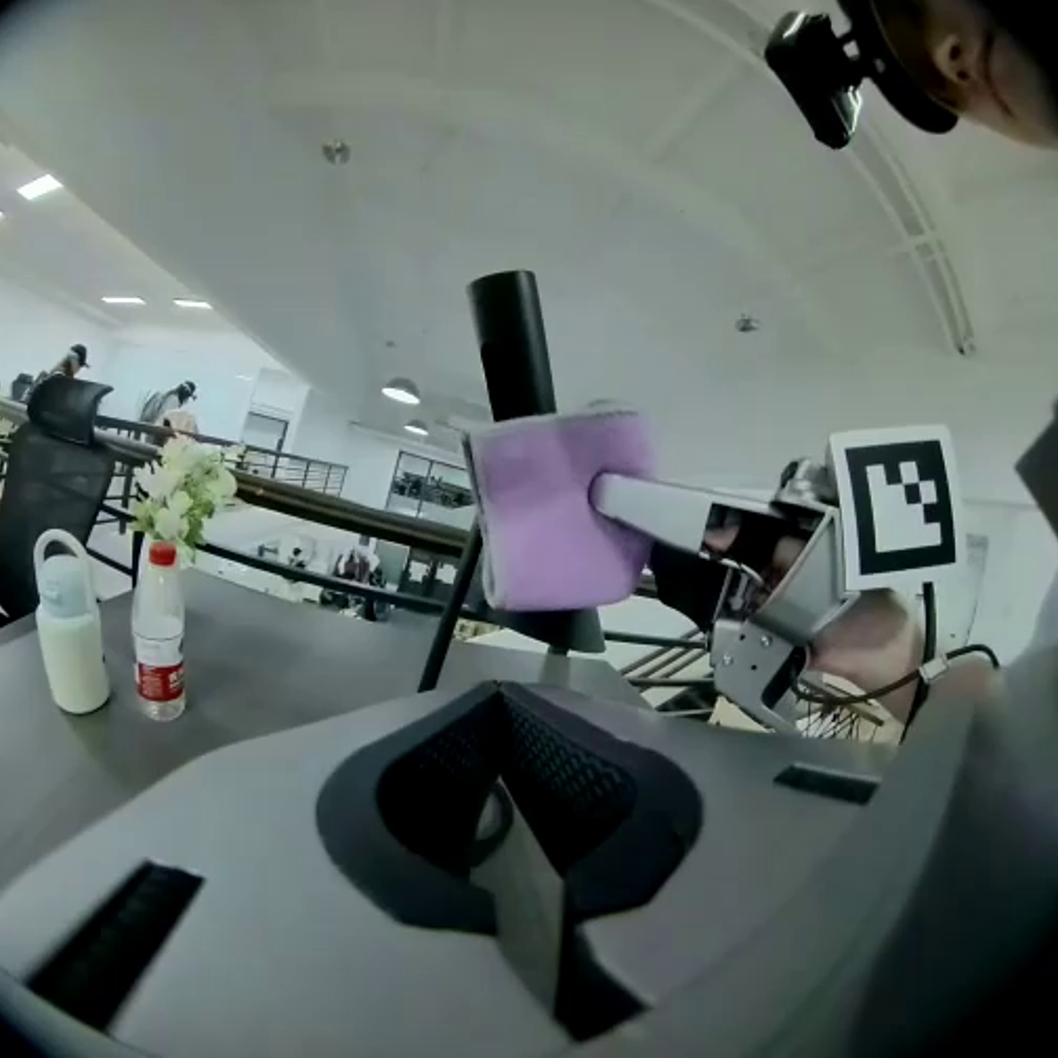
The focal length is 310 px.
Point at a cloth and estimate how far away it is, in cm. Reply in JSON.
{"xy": [553, 553], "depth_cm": 19.5}
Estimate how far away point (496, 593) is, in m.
0.194
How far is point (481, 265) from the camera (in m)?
2.678
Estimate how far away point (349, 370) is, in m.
4.642
